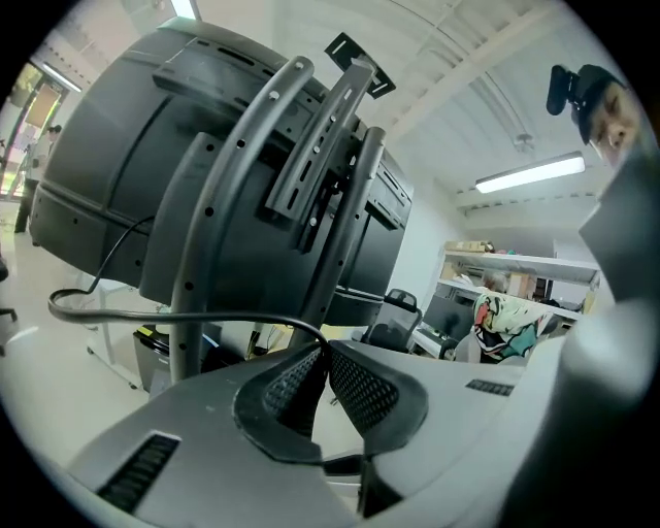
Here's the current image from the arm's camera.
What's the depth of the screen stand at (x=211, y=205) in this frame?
about 6.0 inches

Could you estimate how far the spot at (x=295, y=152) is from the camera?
about 9.4 inches

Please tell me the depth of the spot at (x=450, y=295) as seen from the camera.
about 85.3 inches

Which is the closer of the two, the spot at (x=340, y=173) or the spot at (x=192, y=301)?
the spot at (x=192, y=301)

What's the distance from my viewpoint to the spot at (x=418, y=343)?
about 59.0 inches

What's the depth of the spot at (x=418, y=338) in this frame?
about 59.5 inches

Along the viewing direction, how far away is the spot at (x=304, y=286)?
about 14.4 inches

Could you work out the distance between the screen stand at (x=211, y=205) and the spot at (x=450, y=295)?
about 119.3 inches

